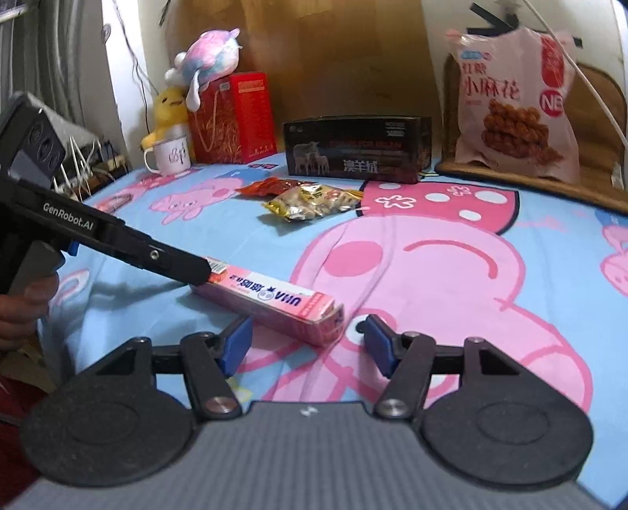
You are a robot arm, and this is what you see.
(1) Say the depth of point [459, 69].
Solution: 15.1 inches
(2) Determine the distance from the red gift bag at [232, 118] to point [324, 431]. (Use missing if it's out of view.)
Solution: 23.9 inches
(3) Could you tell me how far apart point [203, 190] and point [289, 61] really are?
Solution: 13.9 inches
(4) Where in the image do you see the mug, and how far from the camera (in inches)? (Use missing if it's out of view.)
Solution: [171, 157], 23.8 inches
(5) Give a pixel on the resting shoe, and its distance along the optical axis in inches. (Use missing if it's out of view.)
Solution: missing
